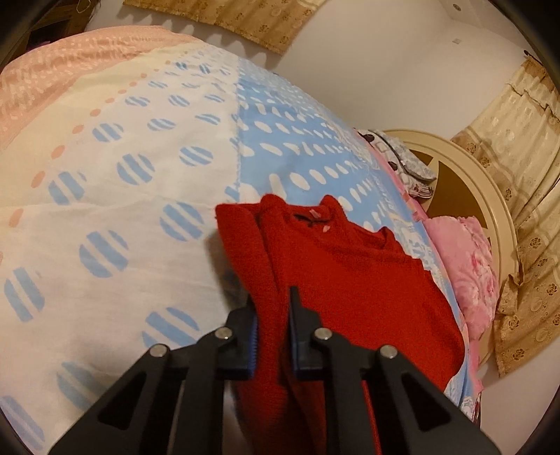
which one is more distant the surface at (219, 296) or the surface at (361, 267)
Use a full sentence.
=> Seen from the camera, of the surface at (219, 296) and the surface at (361, 267) the further one is the surface at (361, 267).
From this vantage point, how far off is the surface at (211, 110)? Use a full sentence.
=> The range from the camera to the surface at (211, 110) is 22.9 centimeters.
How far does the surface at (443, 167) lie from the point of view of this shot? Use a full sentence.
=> The surface at (443, 167) sits 100.7 centimeters from the camera.
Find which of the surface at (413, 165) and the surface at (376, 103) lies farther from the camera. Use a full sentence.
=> Comparing the surface at (376, 103) and the surface at (413, 165), the more distant object is the surface at (376, 103).
